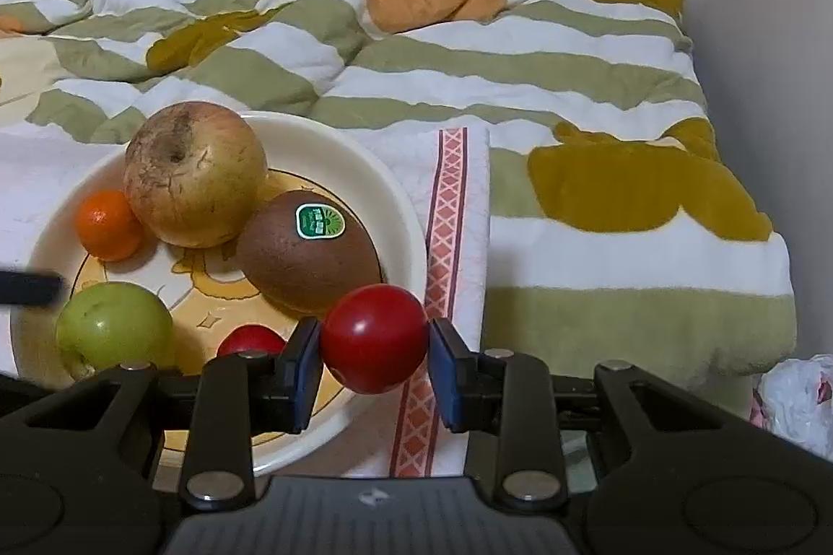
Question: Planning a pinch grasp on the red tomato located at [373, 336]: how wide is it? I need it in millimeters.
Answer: about 30 millimeters

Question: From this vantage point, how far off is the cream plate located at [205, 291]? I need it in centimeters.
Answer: about 25.8 centimeters

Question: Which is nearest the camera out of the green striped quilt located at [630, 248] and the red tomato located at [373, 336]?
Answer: the red tomato

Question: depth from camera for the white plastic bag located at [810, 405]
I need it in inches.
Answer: about 16.6 inches

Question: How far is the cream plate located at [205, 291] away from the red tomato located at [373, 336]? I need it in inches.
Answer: about 5.9 inches

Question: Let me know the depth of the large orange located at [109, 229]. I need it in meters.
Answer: about 0.253 meters

